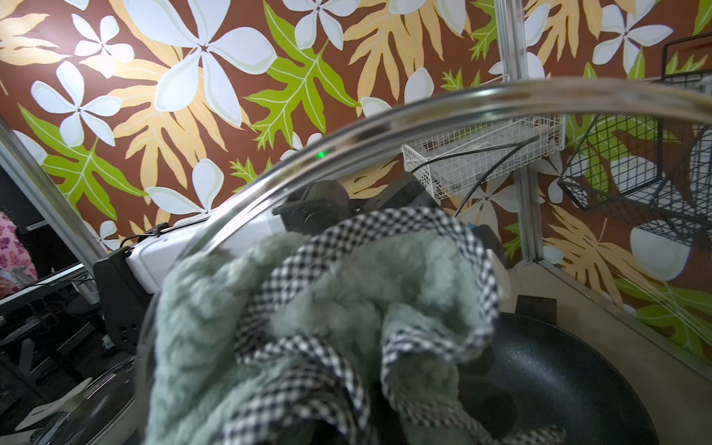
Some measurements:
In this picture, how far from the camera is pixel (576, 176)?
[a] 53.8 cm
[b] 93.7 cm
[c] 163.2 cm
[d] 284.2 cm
a
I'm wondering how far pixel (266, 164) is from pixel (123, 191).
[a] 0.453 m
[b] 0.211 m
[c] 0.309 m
c
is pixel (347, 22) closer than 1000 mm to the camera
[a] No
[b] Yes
b
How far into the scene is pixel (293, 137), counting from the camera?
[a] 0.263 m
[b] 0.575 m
b
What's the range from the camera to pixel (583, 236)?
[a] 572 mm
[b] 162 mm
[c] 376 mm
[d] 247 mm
a
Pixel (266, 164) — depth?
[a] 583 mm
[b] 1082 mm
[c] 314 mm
a
